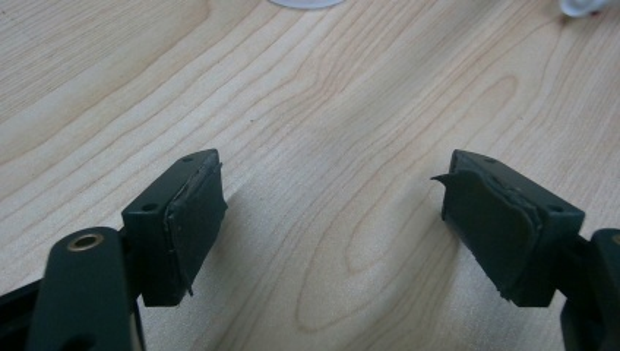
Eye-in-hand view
(1) what is distance of the spot at <518, 296> to the camera
Roughly is fine.
Solution: Depth: 3 inches.
(2) what is distance of the spot at <421, 180> to the camera
Roughly is fine.
Solution: Depth: 4 inches.
(3) what is distance of the spot at <43, 139> to the camera
Roughly is fine.
Solution: Depth: 5 inches.
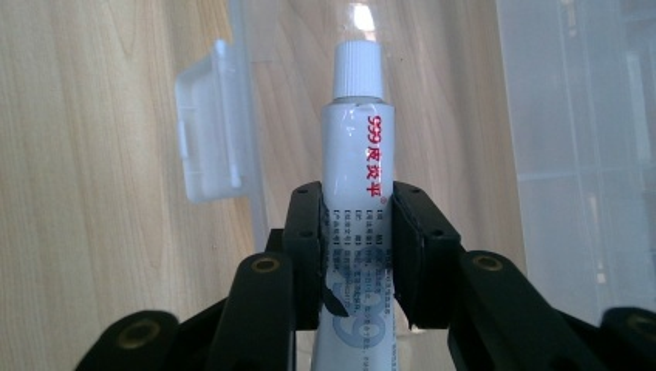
(4) what is distance of the spot at <399, 197> to the camera
Roughly is fine.
Solution: Depth: 4 inches.
(5) what is distance of the spot at <420, 221> to the camera
Roughly is fine.
Solution: Depth: 3 inches.
(6) what is distance of the spot at <235, 167> to the camera
Roughly is fine.
Solution: Depth: 5 inches.
